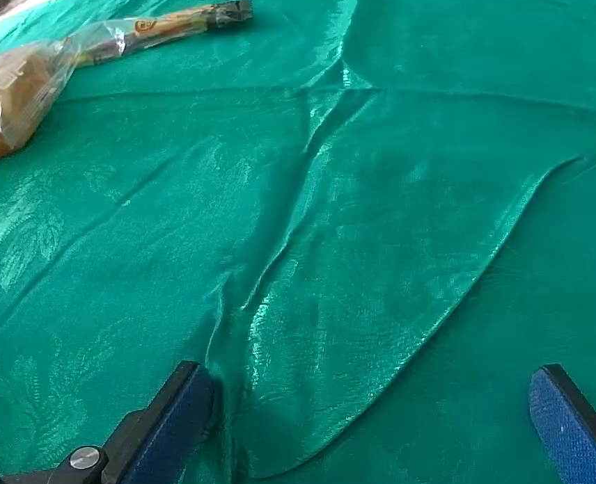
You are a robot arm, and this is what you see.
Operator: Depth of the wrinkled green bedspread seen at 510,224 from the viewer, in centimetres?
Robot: 14.2cm
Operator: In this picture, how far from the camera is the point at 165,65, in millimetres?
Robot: 255mm
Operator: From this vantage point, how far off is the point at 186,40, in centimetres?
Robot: 27.6cm
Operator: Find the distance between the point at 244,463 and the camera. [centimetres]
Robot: 10.6cm
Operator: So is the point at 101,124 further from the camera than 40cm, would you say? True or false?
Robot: False
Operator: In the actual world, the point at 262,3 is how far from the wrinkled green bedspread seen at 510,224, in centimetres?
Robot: 26.7cm
